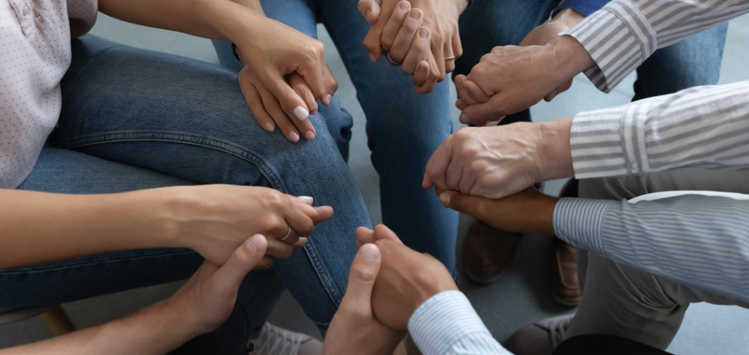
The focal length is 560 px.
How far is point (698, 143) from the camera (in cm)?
58.2
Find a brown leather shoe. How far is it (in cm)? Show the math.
Location: (564, 274)
Edges: (560, 239), (568, 305)
Size in the image = sqrt((568 - 560)^2 + (305 - 239)^2) = 66 px
Physical size: about 12.0 cm
Depth = focal length * physical size / size in the image = 560 * 12.0 / 66 = 101.8 cm
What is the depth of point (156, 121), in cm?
69.1
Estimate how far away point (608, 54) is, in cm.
70.7
